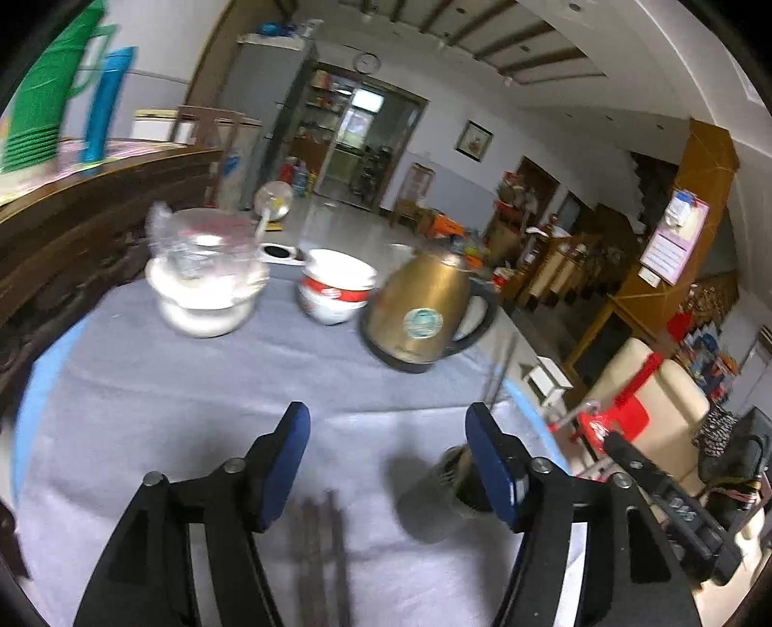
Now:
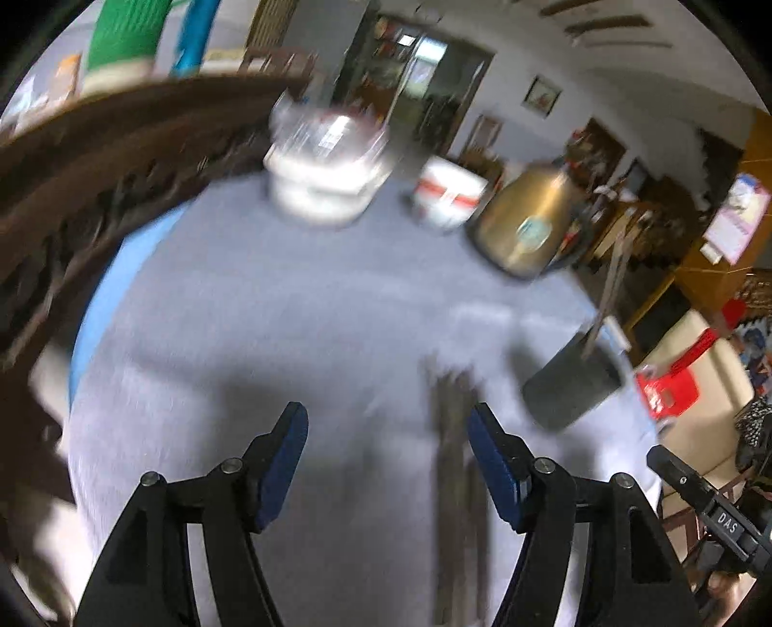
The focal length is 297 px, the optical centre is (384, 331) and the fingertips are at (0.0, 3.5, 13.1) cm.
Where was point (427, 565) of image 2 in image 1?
out of view
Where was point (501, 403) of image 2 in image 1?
[373, 520]
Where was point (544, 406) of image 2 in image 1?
[414, 524]
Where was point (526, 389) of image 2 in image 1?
[401, 504]
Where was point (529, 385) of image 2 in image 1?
[405, 499]
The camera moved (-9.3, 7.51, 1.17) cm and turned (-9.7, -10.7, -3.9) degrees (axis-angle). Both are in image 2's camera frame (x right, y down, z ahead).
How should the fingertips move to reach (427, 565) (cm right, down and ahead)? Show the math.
In image 1: out of view, so can't triangulate
Depth ≈ 16.1 cm
Right of the camera ≈ 3.0 cm
Down from the camera ≈ 16.7 cm
Offset = (right, down, depth) − fingertips = (3.0, 16.7, 16.1) − (0.0, 3.5, 13.1) = (3.0, 13.2, 3.0) cm
If I closed now, would that point be between the fingertips? no
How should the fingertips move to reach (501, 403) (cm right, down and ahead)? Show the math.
In image 1: (373, 520)
Lens distortion: too large to triangulate
Depth ≈ 28.6 cm
Right of the camera ≈ 12.1 cm
Down from the camera ≈ 7.5 cm
Offset = (right, down, depth) − fingertips = (12.1, 7.5, 28.6) − (0.0, 3.5, 13.1) = (12.1, 4.0, 15.5) cm
If I closed now, would that point be between the fingertips? no
